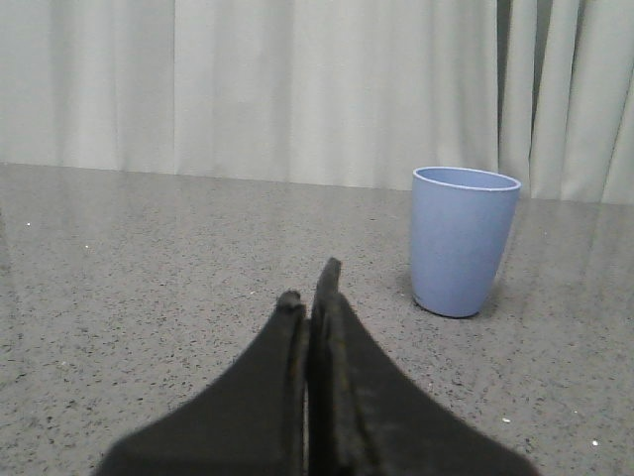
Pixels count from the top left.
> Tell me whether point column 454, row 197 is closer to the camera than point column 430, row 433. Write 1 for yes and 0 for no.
0
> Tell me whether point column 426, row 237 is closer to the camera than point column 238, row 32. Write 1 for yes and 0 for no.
1
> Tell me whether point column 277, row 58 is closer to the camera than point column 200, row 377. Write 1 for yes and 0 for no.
0
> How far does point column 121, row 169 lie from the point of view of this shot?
78.2 centimetres.
